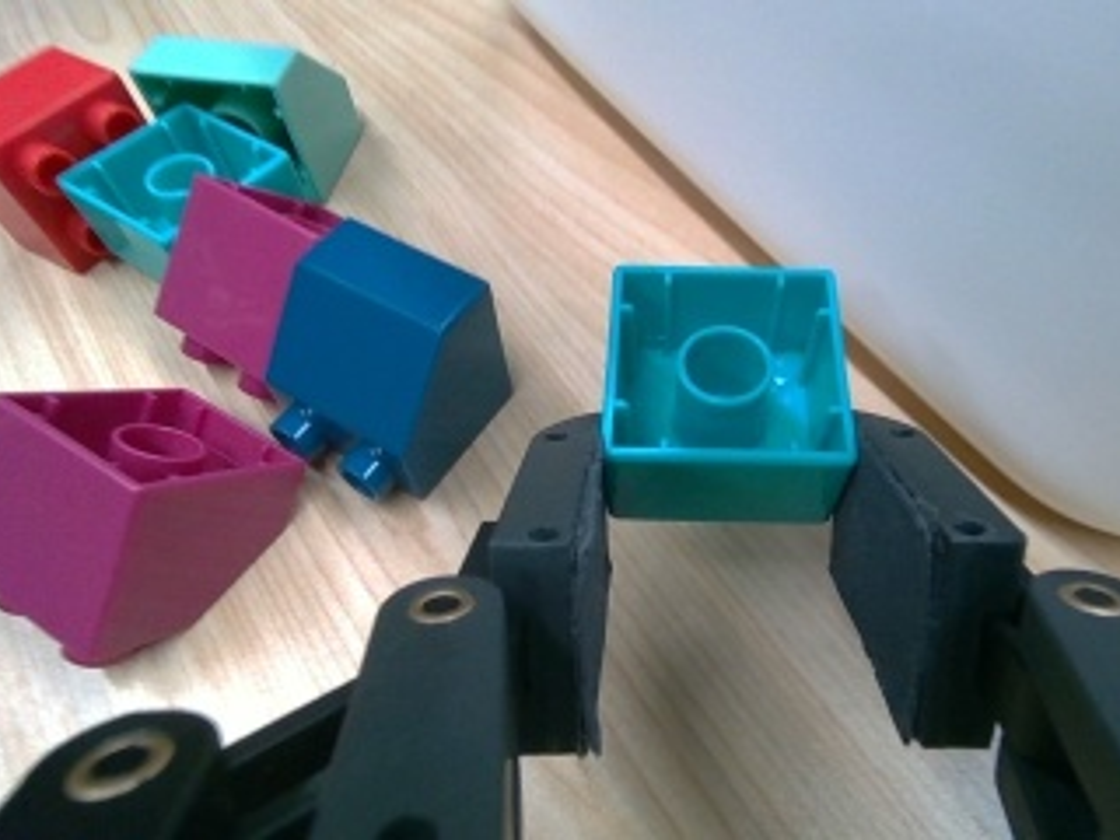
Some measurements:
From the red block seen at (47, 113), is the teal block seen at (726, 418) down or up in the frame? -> down
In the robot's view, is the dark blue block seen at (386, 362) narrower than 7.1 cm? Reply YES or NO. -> YES
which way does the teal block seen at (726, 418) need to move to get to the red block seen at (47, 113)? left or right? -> left
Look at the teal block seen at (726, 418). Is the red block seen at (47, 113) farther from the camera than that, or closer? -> farther
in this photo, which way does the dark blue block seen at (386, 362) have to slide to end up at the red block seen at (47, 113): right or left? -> left
